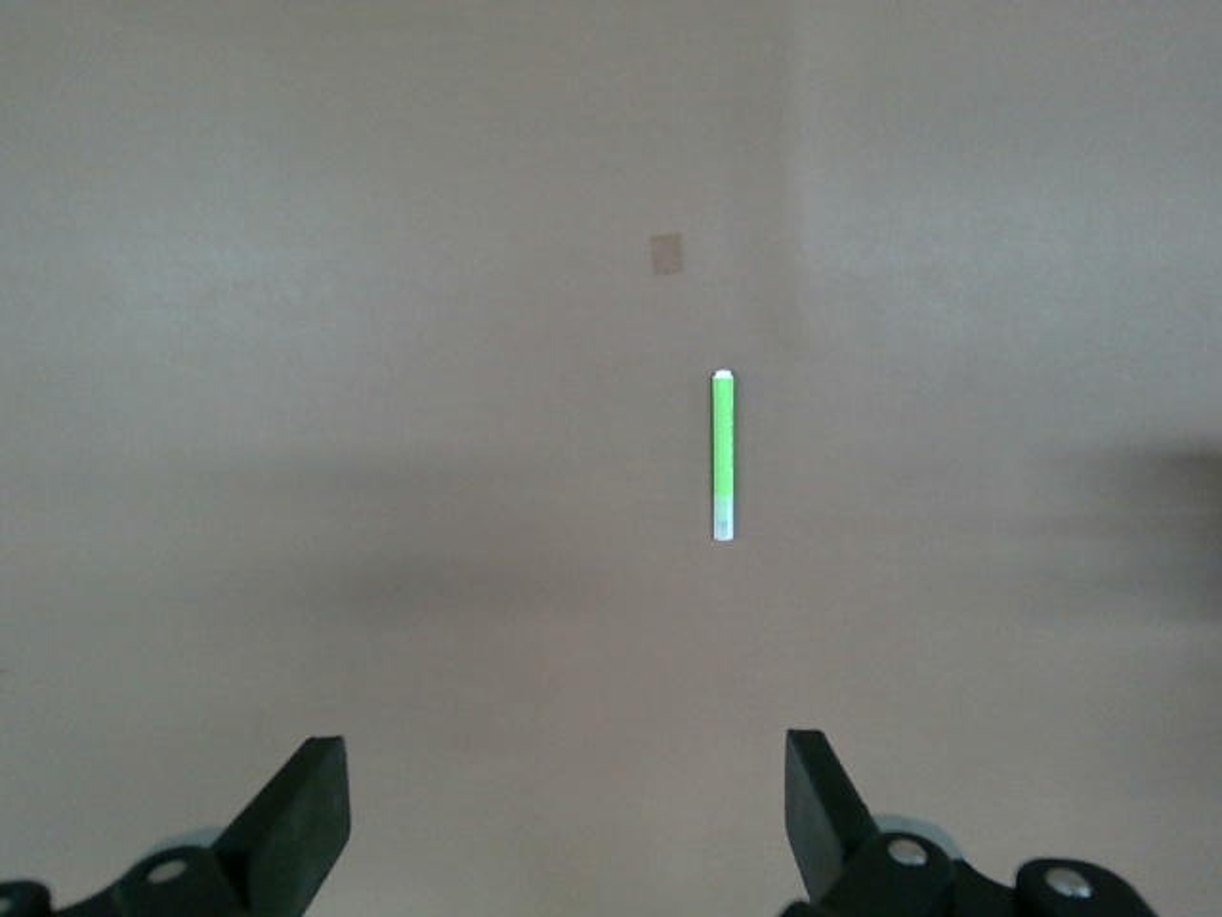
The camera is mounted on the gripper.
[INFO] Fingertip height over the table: 43 cm
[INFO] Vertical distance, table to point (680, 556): 0 cm
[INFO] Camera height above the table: 58 cm
